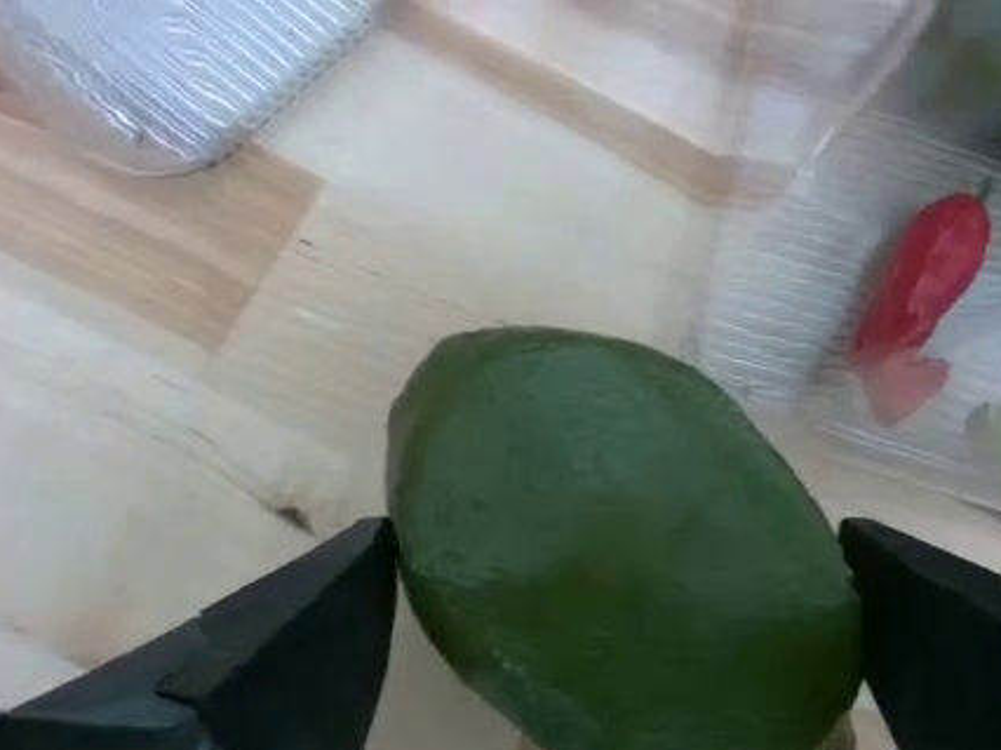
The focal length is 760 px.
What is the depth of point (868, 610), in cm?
9.7
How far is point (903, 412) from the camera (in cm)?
14.9
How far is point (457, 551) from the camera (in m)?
0.093
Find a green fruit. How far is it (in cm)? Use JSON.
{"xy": [630, 586], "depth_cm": 9.0}
